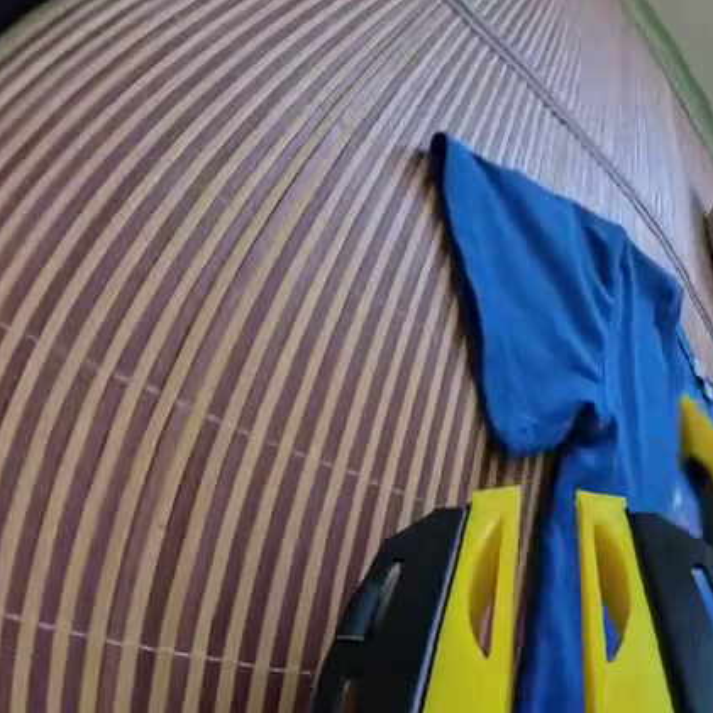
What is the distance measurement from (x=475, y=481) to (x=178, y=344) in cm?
22.2

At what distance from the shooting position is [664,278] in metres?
0.593

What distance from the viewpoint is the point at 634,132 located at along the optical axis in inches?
31.99

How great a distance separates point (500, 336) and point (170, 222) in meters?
0.258

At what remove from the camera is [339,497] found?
28.4 cm

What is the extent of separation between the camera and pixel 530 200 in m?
0.472

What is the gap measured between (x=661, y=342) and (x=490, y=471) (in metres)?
0.423

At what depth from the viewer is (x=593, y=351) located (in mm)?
453

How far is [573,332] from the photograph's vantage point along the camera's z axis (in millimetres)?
447

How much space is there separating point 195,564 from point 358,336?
17.4 cm

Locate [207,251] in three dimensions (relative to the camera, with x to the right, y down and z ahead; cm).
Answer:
(-8.9, -6.3, 28.9)

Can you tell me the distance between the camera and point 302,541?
26.4 centimetres

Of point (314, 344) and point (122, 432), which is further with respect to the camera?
point (314, 344)

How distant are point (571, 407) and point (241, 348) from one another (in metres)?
0.253

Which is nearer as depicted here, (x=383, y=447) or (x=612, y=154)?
(x=383, y=447)

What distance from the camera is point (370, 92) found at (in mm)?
410

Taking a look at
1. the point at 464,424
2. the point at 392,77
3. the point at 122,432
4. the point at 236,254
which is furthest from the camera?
the point at 392,77

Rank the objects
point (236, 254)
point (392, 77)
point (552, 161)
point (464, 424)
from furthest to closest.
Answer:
point (552, 161), point (392, 77), point (464, 424), point (236, 254)

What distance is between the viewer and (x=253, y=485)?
0.262m

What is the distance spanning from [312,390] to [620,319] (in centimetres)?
39.8

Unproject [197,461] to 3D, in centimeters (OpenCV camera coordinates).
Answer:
(-8.5, 4.9, 25.0)

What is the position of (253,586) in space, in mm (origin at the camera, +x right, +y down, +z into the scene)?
(-62, 117, 242)

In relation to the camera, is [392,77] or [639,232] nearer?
[392,77]
